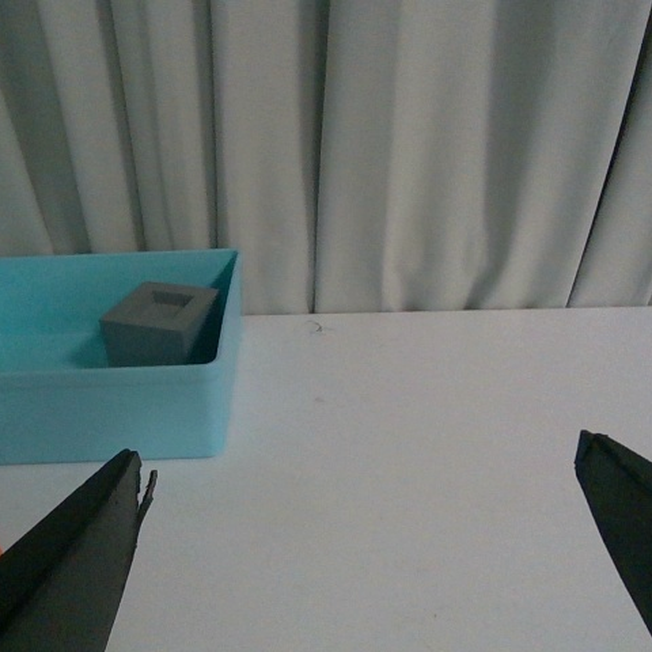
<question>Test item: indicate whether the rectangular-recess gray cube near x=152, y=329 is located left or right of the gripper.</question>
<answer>The answer is left.</answer>
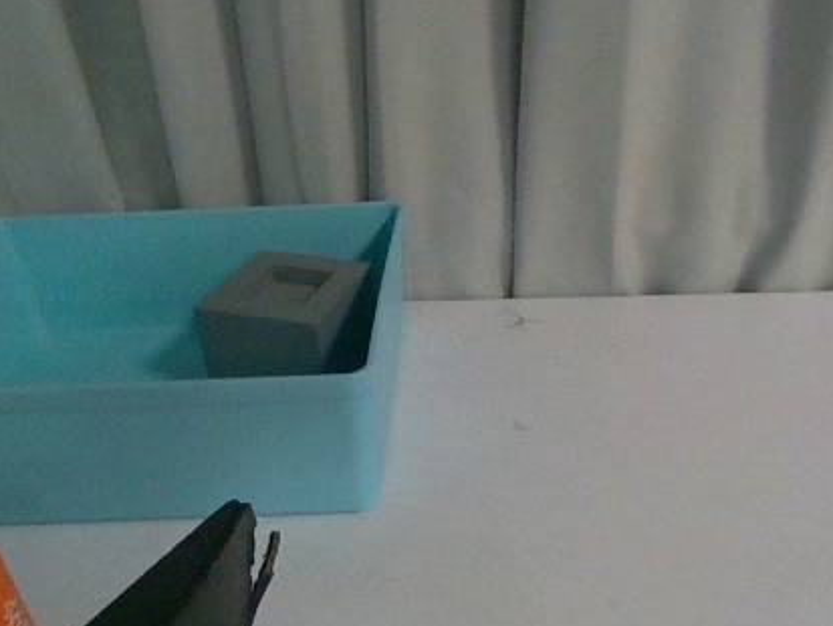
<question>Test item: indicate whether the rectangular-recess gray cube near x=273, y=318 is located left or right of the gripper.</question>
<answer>The answer is left.</answer>
